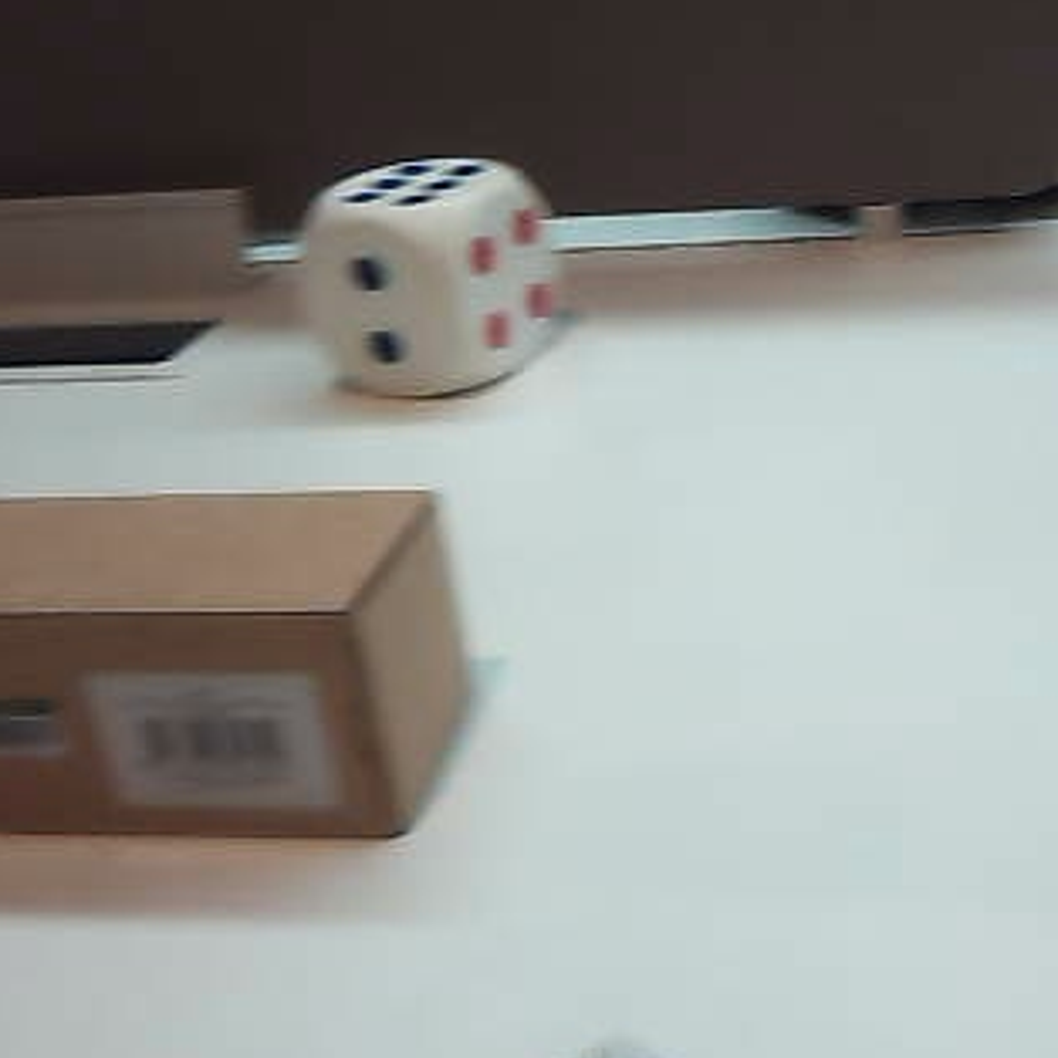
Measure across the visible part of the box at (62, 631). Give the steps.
Actual size ≈ 8.8 cm
Endpoints: (62, 501), (62, 829)
Apparent size = 829 - 501 = 328 px
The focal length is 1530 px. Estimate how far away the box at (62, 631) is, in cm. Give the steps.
Distance from the camera = focal length * actual size / apparent size = 1530 * 8.8 / 328 = 41.0 cm
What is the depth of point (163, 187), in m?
0.811
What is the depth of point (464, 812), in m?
0.396
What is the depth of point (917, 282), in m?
0.713
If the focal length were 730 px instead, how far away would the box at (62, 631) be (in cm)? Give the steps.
Distance from the camera = focal length * actual size / apparent size = 730 * 8.8 / 328 = 19.6 cm
